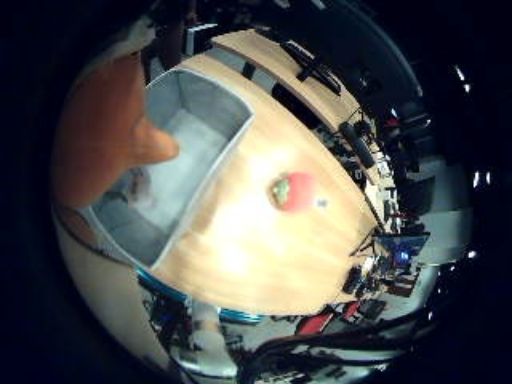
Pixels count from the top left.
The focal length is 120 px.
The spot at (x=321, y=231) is 0.0 inches above the tabletop.
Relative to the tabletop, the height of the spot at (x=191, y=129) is 0.6 inches.
